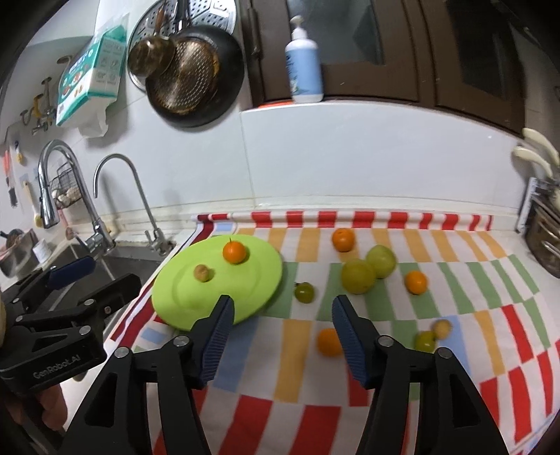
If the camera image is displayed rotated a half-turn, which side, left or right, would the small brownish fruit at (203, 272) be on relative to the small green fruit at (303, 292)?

Right

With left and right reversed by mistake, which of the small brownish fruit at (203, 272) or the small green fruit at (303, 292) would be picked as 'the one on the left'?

The small green fruit

